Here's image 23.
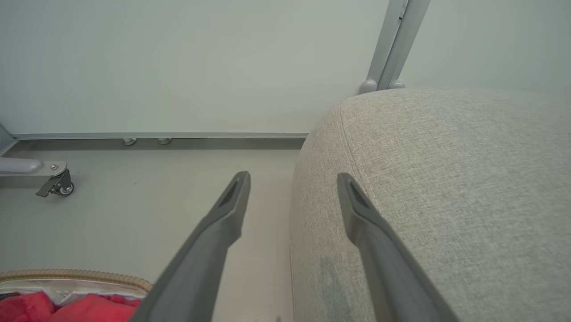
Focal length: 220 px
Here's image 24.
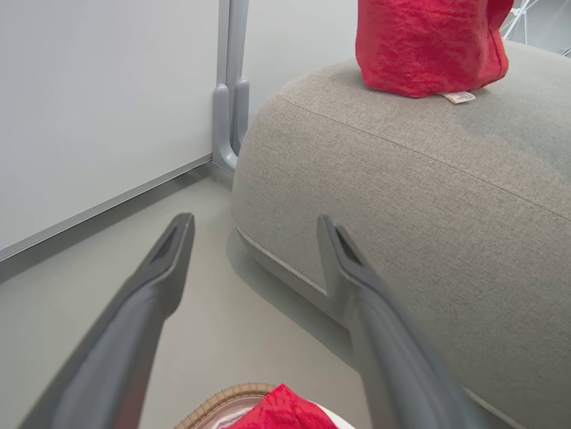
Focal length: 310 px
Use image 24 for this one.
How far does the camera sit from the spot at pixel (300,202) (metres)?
The depth is 0.38m.
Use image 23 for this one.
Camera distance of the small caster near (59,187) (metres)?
Estimated at 0.50m.
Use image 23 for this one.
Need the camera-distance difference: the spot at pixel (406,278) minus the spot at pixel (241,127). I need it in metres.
Something like -0.53m.
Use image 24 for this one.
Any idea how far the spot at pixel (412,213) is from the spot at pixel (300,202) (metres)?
I'd say 0.12m.
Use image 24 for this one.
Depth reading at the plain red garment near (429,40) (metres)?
Approximately 0.32m.
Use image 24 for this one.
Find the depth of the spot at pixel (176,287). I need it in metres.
It's roughly 0.08m from the lens.
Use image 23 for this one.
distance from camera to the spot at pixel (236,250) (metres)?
It's roughly 0.45m from the lens.
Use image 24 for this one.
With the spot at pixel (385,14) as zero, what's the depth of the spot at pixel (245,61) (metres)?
By about 0.32m.
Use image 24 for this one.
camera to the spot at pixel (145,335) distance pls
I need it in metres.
Roughly 0.06m from the viewpoint.
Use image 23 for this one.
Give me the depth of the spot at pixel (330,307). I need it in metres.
Somewhere near 0.15m.
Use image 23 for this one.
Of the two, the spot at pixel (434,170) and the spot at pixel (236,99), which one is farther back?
The spot at pixel (236,99), I'd say.
